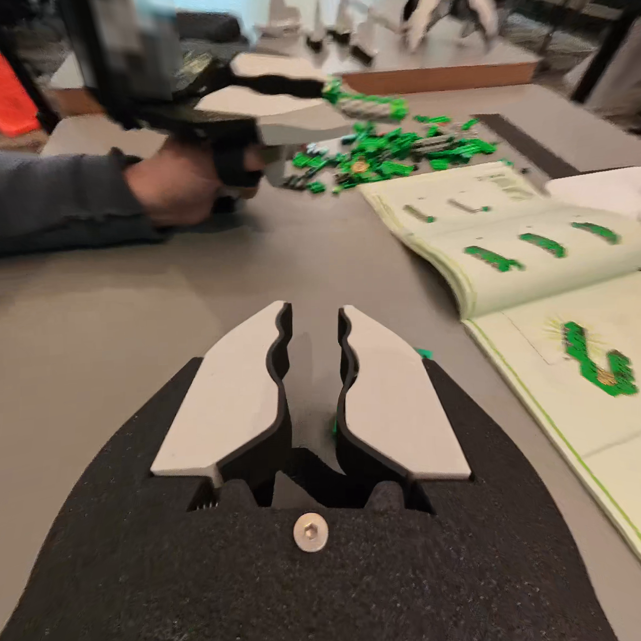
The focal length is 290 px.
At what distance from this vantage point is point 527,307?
22.9 centimetres

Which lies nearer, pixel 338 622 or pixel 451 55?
pixel 338 622

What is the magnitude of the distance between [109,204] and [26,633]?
0.260 metres

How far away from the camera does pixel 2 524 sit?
0.137m

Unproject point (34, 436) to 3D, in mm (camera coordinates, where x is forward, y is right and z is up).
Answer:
(162, -164, -67)

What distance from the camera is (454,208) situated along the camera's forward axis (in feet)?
1.003

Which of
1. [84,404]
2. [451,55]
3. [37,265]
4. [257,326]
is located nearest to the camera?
[257,326]

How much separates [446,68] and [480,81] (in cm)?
7.4

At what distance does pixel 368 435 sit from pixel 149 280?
231 mm

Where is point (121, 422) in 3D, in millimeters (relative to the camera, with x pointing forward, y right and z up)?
(169, -118, -61)

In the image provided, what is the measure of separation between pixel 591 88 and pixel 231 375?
2.595 meters

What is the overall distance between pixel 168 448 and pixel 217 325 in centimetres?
15.5

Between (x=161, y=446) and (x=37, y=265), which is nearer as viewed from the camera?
(x=161, y=446)

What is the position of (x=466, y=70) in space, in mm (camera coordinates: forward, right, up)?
(493, 234, 400)

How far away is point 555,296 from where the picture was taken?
0.237 metres

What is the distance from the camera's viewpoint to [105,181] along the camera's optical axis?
0.733ft

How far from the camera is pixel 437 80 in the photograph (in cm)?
49.3

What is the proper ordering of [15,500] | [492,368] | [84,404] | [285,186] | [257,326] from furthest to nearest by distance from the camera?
[285,186]
[492,368]
[84,404]
[15,500]
[257,326]

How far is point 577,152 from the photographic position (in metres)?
0.388

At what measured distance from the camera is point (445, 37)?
1.957ft

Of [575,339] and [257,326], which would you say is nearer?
[257,326]

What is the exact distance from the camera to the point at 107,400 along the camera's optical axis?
6.93 inches

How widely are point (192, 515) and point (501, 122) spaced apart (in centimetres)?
57.0
